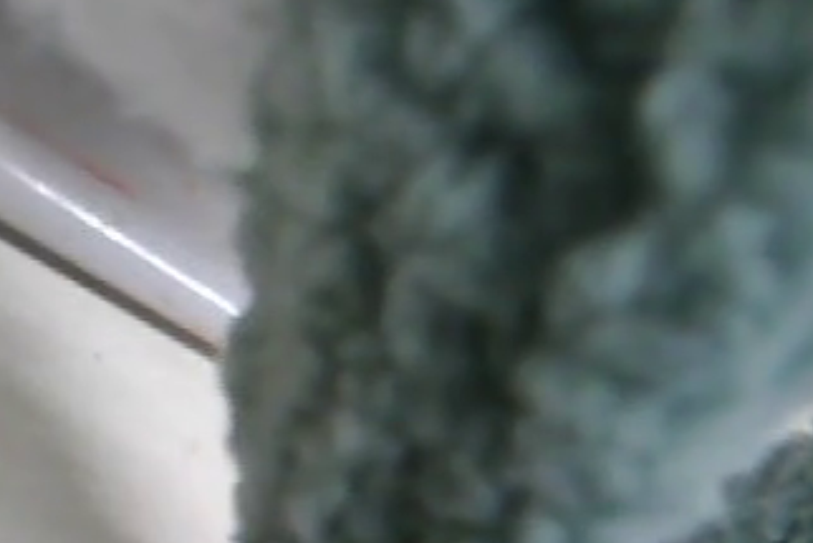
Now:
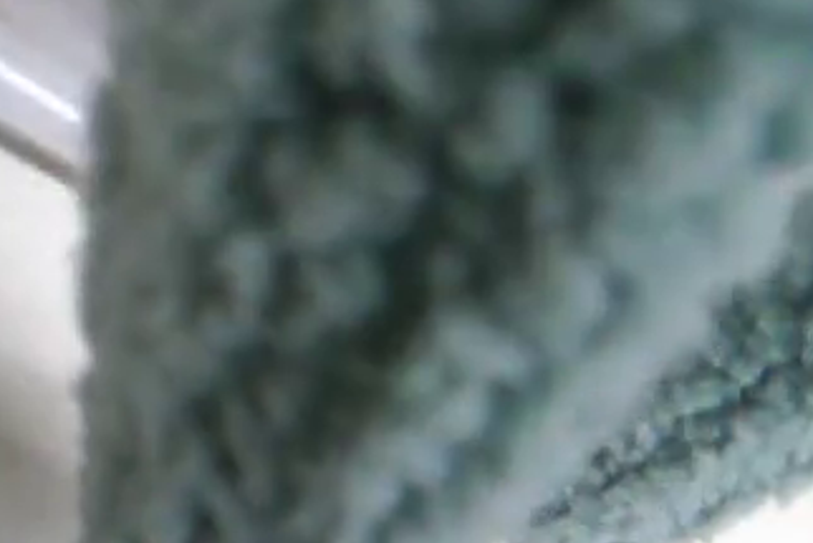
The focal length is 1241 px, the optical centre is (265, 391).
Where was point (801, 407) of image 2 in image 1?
out of view
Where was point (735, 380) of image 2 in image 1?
out of view
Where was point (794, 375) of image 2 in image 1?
out of view
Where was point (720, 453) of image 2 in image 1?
out of view
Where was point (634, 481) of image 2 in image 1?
out of view
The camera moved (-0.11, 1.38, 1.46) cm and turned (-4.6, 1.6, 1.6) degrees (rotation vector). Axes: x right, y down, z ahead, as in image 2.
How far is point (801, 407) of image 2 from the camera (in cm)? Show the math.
Same point in image 1: out of view, so can't triangulate
Estimated depth ≈ 12.4 cm
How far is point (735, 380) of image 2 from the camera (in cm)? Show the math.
Same point in image 1: out of view, so can't triangulate
Estimated depth ≈ 12.7 cm
